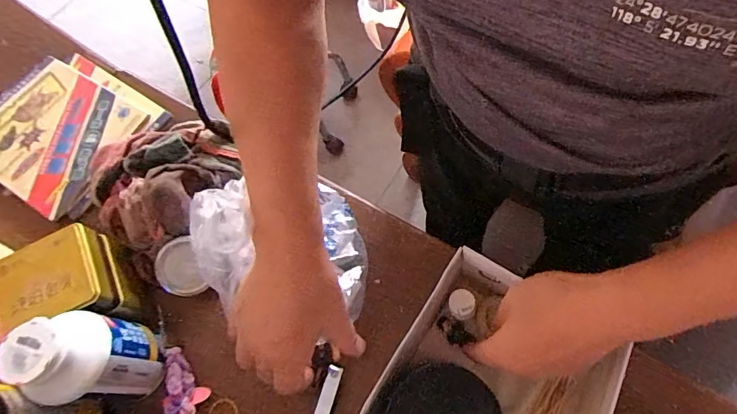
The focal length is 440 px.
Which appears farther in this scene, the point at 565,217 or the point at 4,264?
the point at 565,217

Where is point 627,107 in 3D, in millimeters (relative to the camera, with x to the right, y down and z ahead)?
(144, -55, 230)

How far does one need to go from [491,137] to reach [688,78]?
16.0 cm

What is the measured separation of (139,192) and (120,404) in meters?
0.208

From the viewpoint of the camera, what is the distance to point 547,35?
21.2 cm

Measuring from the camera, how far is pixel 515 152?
0.333m

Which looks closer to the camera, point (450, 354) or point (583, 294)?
point (583, 294)

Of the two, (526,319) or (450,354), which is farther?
(450,354)

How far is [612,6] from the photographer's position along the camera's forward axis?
182mm

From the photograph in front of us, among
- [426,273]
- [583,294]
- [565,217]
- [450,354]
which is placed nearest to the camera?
[583,294]

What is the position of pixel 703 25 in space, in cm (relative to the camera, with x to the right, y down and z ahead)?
(13.3, -7.2, 15.9)

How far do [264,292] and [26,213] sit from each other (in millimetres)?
457

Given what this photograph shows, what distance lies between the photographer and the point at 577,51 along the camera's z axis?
0.208m

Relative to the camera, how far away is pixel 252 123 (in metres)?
0.354

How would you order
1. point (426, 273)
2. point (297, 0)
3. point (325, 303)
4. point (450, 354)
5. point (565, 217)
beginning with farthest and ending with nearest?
point (565, 217)
point (426, 273)
point (450, 354)
point (325, 303)
point (297, 0)

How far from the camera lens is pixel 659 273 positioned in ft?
0.876

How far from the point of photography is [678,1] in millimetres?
160

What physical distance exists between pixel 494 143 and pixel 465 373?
0.197 metres

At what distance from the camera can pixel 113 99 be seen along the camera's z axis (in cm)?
63.9

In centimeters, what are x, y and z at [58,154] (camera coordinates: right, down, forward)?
(-38.8, -6.9, 61.0)

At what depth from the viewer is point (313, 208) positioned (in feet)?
1.239

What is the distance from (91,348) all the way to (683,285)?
1.469 feet

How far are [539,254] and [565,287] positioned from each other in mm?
486
